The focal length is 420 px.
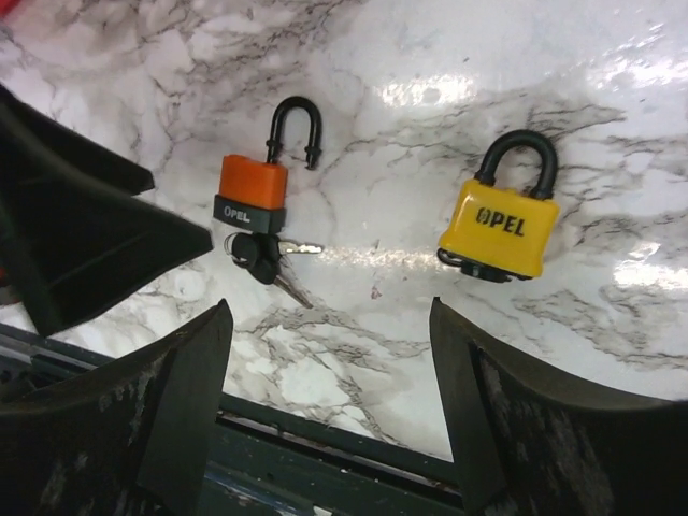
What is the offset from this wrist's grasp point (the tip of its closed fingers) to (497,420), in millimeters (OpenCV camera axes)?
(37, 13, -64)

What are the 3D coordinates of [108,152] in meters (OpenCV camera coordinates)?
(-0.142, -0.064, 0.249)

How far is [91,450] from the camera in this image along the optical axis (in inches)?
2.70

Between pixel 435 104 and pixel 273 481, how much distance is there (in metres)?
0.319

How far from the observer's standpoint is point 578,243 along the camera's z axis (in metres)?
0.203

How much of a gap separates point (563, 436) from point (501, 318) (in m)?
0.179

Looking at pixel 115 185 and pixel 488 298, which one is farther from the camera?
pixel 115 185

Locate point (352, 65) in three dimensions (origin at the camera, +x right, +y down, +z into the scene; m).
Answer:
(0.003, -0.107, 0.229)

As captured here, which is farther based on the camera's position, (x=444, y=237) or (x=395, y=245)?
(x=395, y=245)

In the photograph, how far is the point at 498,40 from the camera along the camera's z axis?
0.195 meters

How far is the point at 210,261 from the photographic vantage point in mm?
319

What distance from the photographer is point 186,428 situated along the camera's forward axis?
10.8 cm

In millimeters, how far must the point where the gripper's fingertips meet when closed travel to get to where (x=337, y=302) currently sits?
127

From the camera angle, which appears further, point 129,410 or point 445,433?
point 445,433

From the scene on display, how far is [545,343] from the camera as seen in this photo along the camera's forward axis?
222 mm

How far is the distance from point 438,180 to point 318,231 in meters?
0.083

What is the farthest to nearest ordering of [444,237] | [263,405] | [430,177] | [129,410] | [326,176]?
[263,405] → [326,176] → [430,177] → [444,237] → [129,410]

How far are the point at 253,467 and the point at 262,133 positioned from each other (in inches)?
10.93

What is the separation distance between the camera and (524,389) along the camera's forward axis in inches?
3.00

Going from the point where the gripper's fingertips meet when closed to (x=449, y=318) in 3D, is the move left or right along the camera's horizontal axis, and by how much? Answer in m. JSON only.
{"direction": "right", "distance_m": 0.037}

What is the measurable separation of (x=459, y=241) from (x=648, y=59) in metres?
0.107

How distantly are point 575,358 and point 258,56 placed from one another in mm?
248

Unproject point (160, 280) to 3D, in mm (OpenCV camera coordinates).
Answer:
(-155, 17, 351)

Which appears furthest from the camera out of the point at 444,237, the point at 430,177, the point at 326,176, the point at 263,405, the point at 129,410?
the point at 263,405

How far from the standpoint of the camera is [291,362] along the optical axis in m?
0.308

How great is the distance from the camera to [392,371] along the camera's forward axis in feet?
0.887

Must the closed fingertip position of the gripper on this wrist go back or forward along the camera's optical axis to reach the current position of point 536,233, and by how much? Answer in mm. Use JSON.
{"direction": "forward", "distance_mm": 38}
